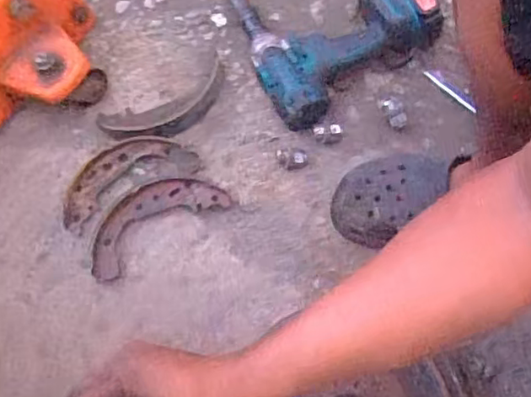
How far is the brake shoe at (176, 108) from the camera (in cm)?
76.5
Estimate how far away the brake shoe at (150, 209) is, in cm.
72.8
